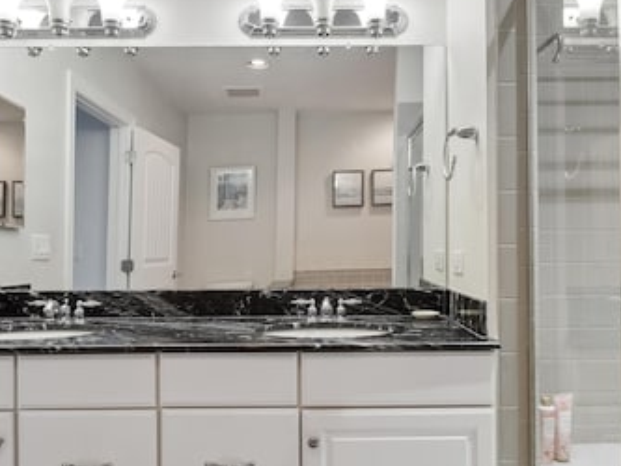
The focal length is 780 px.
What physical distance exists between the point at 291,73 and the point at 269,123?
189mm

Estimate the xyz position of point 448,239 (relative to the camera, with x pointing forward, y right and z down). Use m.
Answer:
(2.56, 0.45, 0.02)

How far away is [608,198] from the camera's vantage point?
164cm

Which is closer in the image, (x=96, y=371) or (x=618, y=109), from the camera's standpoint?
(x=618, y=109)

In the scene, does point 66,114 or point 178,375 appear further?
point 66,114

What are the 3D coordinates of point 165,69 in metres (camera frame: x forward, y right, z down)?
(2.73, -0.50, -0.56)

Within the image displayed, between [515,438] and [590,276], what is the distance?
54 centimetres

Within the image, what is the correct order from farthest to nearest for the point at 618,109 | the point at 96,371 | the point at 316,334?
the point at 316,334 → the point at 96,371 → the point at 618,109

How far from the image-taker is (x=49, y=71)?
2.72 metres

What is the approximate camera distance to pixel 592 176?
5.65ft

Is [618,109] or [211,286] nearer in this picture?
[618,109]

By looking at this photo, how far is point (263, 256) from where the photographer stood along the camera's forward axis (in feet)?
8.98

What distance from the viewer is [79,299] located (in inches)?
107

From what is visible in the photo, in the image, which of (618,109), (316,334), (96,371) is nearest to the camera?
(618,109)

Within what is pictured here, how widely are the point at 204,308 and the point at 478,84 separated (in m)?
1.20

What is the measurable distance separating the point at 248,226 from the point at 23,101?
0.89 m

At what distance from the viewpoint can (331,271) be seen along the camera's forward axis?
2.72 meters

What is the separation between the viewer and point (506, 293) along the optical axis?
2.06 m

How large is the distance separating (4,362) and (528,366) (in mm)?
1352

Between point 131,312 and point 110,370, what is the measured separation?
712 millimetres

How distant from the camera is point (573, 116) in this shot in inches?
71.3

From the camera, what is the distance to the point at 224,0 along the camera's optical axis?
274 centimetres

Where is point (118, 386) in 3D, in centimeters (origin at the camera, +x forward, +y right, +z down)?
(200, -49, 39)
